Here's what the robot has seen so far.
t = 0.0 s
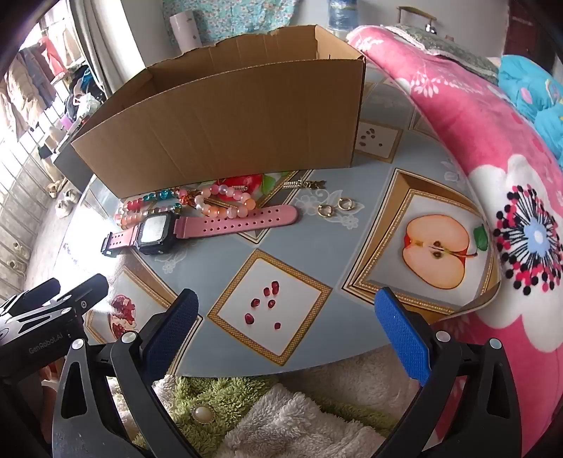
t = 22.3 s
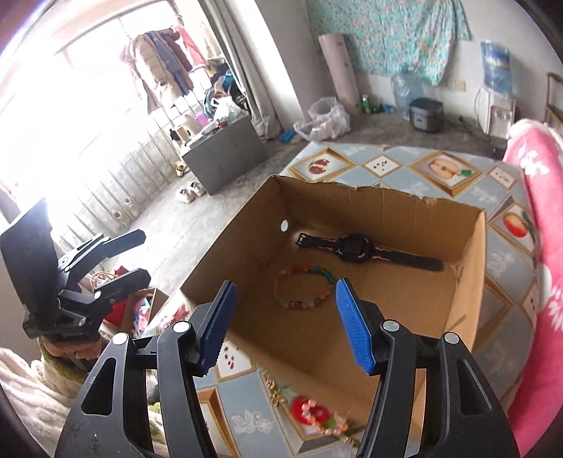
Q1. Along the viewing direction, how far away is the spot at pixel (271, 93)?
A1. 61.5 inches

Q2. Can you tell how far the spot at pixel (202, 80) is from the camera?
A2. 80.9 inches

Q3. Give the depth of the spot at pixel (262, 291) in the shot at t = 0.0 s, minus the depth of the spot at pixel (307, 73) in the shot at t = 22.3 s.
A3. -52.6 inches

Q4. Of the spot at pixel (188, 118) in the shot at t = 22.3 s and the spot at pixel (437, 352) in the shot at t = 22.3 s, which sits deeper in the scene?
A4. The spot at pixel (188, 118) in the shot at t = 22.3 s

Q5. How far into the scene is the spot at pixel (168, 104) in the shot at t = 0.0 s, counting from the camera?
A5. 4.6 inches

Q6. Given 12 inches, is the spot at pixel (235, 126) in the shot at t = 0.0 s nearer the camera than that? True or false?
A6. True

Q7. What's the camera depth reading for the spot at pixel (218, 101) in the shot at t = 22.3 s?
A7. 55.9 inches

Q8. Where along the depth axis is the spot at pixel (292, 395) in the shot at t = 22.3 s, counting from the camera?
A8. 8.5 inches

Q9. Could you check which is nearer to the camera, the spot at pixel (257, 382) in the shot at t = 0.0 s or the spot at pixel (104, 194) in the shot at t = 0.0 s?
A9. The spot at pixel (257, 382) in the shot at t = 0.0 s

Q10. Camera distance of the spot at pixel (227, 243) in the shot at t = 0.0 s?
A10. 5.7 inches

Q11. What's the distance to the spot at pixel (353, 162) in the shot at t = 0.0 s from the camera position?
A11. 6.9 inches

